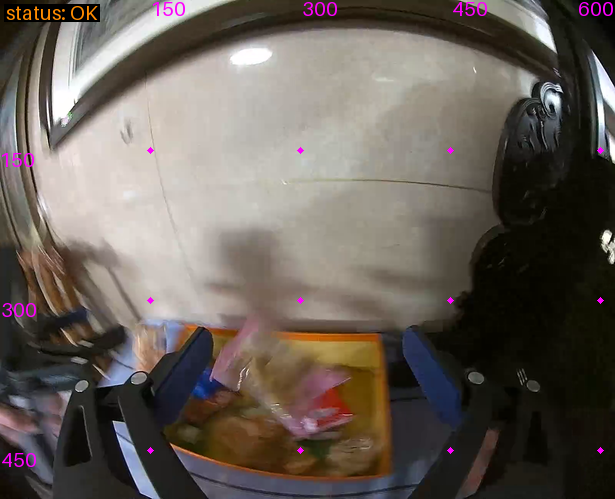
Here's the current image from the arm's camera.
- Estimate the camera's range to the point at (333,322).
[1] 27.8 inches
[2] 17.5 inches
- 2
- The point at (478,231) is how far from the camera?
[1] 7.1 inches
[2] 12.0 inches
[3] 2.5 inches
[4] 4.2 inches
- 2
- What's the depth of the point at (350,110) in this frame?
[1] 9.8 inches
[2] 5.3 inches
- 1
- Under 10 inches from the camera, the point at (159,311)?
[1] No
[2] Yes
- 1
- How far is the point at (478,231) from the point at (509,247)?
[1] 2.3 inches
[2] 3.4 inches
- 2
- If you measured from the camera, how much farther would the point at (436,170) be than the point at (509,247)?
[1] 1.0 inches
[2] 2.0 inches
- 2
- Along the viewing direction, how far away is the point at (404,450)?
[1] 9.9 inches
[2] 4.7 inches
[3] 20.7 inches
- 1
